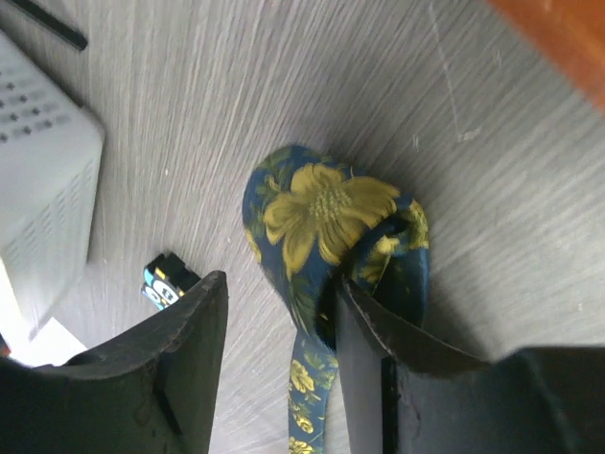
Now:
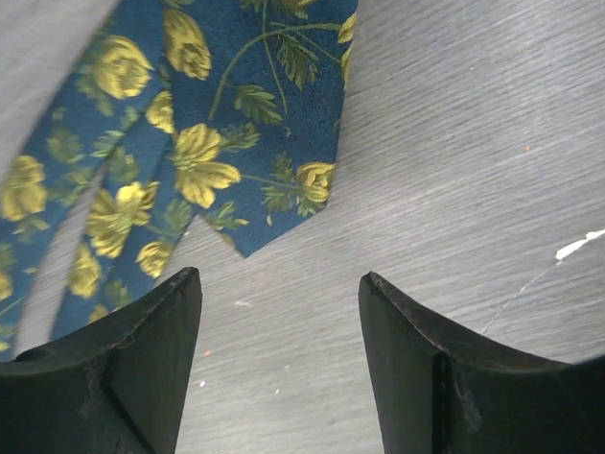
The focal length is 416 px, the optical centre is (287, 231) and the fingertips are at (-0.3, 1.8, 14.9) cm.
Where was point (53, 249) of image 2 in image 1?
[328, 409]
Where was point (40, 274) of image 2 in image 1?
[329, 422]
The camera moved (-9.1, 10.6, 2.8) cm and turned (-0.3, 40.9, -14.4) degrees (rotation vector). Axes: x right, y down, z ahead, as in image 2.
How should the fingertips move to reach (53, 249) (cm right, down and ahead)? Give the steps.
In image 1: (328, 409)
Lens distortion: small
Corrected for the turn = (328, 409) rotated by (0.3, -40.9, 14.4) degrees = (-69, 415)
Parallax in y = 415 - 249 = 166 px
Pixels from centre = 415 - 231 = 184 px
Depth = (focal length · move down - pixels from centre · move ahead) / parallax = (416 · 10.6 - 184 · 2.8) / 166 = (4409.6 - 515.2) / 166 = 3894.4 / 166 = 23.5 cm
Right of the camera ≈ -13.4 cm
Down from the camera ≈ 1.0 cm
Offset = (right, down, depth) - fingertips = (-13.4, 1.0, 23.5) - (-0.3, 1.8, 14.9) = (-13.1, -0.8, 8.6) cm
Between the fingers? no
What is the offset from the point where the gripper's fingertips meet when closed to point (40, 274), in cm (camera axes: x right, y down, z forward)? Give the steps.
In image 1: (329, 422)
Lens distortion: small
Corrected for the turn = (329, 422) rotated by (0.3, -40.9, 14.4) degrees = (-73, 431)
Parallax in y = 431 - 274 = 157 px
Pixels from centre = 431 - 231 = 200 px
Depth = (focal length · move down - pixels from centre · move ahead) / parallax = (416 · 10.6 - 200 · 2.8) / 157 = (4409.6 - 560) / 157 = 3849.6 / 157 = 24.5 cm
Right of the camera ≈ -14.7 cm
Down from the camera ≈ 2.6 cm
Offset = (right, down, depth) - fingertips = (-14.7, 2.6, 24.5) - (-0.3, 1.8, 14.9) = (-14.4, 0.8, 9.6) cm
Between the fingers? no
